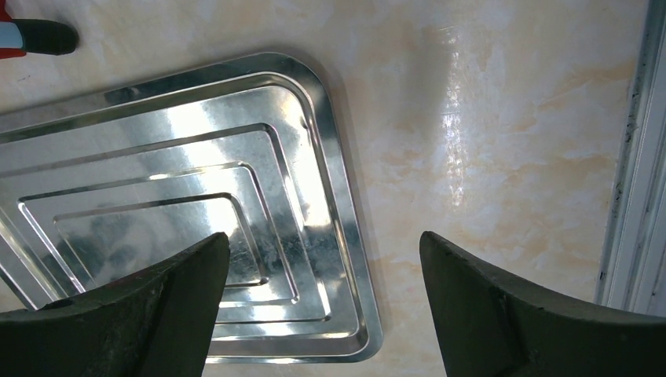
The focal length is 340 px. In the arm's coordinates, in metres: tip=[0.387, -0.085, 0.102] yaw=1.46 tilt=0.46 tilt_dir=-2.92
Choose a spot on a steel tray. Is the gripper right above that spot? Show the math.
Steel tray: at (179, 157)
Spot straight below the gripper: (345, 173)
Gap right in the picture ≈ -0.120 m
Gap up in the picture ≈ 0.001 m
Picture right, in the arm's axes = (cos(yaw), sin(yaw)) = (cos(1.46), sin(1.46)) = (0.111, 0.994)
Picture up, in the arm's axes = (-sin(yaw), cos(yaw)) = (-0.994, 0.111)
Move = gap right * picture right + gap up * picture up = -0.120 * (0.111, 0.994) + 0.001 * (-0.994, 0.111) = (-0.014, -0.119) m
New position = tip + move = (0.387, -0.085) + (-0.014, -0.119) = (0.373, -0.204) m
Length of the move = sqrt((-0.014)^2 + (-0.119)^2) = 0.120 m
Lined up (within 0.02 m)? 0.120 >= 0.02, so no
